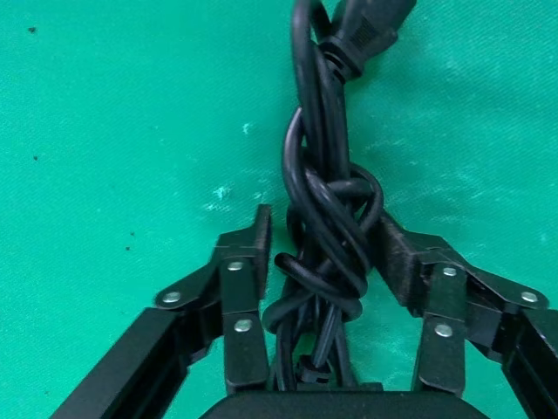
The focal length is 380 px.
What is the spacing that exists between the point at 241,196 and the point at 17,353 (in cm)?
14.8

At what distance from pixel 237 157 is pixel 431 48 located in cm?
9.2

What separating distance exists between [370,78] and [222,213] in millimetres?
86

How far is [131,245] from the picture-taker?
18.2 cm

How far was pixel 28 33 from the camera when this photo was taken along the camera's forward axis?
16.7cm

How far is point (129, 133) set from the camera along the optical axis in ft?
0.558

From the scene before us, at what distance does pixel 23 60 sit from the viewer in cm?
16.9

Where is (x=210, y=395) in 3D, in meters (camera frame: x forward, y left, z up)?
(0.191, 0.034, -0.094)

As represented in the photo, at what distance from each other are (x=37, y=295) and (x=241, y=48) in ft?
0.513

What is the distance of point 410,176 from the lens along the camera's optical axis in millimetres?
162

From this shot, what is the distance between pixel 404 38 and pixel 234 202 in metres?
0.099

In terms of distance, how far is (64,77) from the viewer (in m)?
0.169

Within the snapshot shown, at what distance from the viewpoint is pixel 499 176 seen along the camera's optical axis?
6.19 inches

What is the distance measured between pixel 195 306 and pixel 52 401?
0.156m

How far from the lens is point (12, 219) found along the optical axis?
18.7 cm

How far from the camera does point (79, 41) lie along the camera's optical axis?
165mm

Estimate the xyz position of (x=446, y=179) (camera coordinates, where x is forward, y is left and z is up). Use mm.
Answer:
(161, -73, 13)

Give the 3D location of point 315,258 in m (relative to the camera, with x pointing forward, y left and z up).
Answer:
(0.152, -0.015, -0.020)
